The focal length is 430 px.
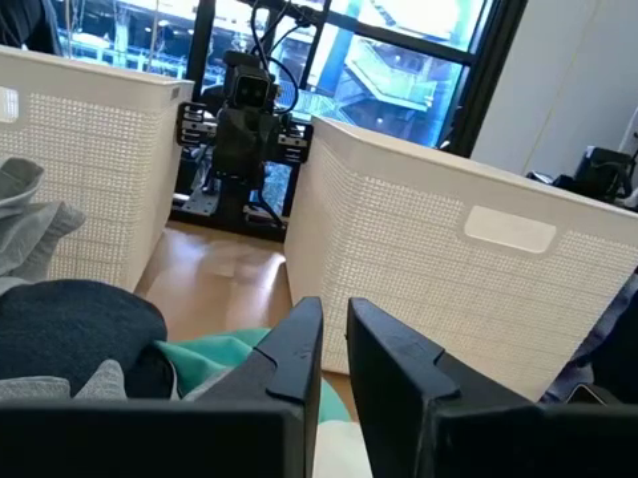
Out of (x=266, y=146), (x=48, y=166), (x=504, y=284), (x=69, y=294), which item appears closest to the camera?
(x=69, y=294)

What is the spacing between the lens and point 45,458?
0.111 ft

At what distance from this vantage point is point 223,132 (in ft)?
1.787

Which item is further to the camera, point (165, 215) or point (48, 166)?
point (165, 215)

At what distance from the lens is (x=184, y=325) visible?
42.0 centimetres

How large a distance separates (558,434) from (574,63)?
11.635ft

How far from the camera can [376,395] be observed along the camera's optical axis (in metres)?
0.077

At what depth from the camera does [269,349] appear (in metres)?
0.074

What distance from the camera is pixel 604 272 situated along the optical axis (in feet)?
1.344

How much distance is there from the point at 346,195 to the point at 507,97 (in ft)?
9.897

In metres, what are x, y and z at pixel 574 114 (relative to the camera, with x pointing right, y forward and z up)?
(1.734, 3.069, 0.847)

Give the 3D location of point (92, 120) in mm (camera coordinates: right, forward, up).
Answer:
(-177, 322, 93)

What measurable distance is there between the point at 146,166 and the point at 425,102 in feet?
11.078

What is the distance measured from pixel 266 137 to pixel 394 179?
0.868 ft

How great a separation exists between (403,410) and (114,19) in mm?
3582

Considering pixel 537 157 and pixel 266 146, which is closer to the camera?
pixel 266 146

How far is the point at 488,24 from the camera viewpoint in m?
0.692

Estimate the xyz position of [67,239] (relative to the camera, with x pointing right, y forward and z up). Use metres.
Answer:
(-0.220, 0.357, 0.000)

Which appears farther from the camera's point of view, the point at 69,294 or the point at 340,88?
the point at 340,88

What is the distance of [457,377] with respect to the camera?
0.217 ft

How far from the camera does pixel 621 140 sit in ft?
10.500

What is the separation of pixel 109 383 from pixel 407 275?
26.9 cm

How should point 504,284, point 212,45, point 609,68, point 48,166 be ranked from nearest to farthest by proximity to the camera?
point 48,166
point 504,284
point 212,45
point 609,68
